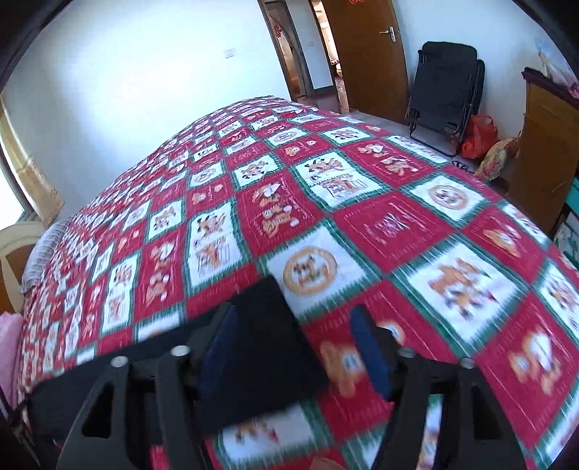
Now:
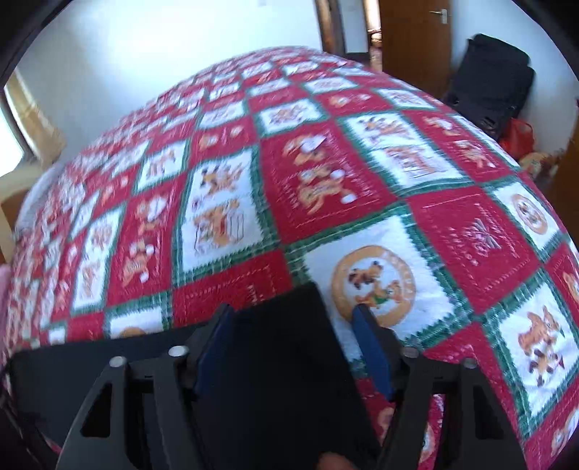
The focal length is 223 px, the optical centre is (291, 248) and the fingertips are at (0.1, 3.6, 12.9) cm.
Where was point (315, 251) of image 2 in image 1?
[273, 258]
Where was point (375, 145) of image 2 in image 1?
[314, 182]
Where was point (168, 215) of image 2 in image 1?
[176, 254]
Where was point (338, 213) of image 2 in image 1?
[287, 233]
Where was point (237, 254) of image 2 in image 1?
[227, 270]
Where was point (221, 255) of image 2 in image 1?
[216, 273]
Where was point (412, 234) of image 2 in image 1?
[334, 235]
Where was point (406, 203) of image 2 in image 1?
[331, 217]
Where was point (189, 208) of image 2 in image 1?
[192, 247]
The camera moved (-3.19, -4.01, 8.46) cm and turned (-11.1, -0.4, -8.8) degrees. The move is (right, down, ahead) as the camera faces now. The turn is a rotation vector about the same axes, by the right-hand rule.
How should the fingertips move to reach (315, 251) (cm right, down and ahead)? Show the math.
In image 1: (273, 258)
Lens distortion: small
With the camera's turn undone = (273, 258) rotated by (11.1, 0.4, 8.8) degrees = (276, 212)
Disparity in x = 276 - 315 = -39 px
Pixels from centre = 276 - 291 = -15 px
Depth = (focal length · move right - pixels from centre · move ahead) / disparity = (223 · (-3.19) - (-15) · 8.46) / (-39) = (-711.37 - (-126.9)) / (-39) = -584.47 / (-39) = 15.0 cm
Right of the camera = (x - centre x) · depth / focal length = (315 - 291) · 15.0 / 223 = 1.6 cm
Down from the camera = (y - centre y) · depth / focal length = (251 - 248) · 15.0 / 223 = 0.2 cm
Offset = (right, down, depth) - fingertips = (1.6, 0.2, 15.0) - (0.1, 3.6, 12.9) = (1.5, -3.4, 2.1) cm
Between the fingers? no
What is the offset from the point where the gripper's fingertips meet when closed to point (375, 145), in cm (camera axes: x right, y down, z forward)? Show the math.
In image 1: (314, 182)
Lens distortion: too large to triangulate
Depth by eye ≈ 20.0 cm
Right of the camera ≈ 8.5 cm
Down from the camera ≈ -10.6 cm
Offset = (right, down, depth) - fingertips = (8.5, -10.6, 20.0) - (0.1, 3.6, 12.9) = (8.4, -14.2, 7.1) cm
Between the fingers? no
